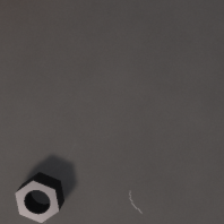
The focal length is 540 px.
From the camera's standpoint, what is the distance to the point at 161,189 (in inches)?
10.35

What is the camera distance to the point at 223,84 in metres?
0.241

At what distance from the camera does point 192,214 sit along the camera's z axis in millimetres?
264

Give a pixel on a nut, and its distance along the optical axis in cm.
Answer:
(35, 207), 27.2 cm

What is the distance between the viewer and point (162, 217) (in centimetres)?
26.7

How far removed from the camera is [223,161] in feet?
0.830
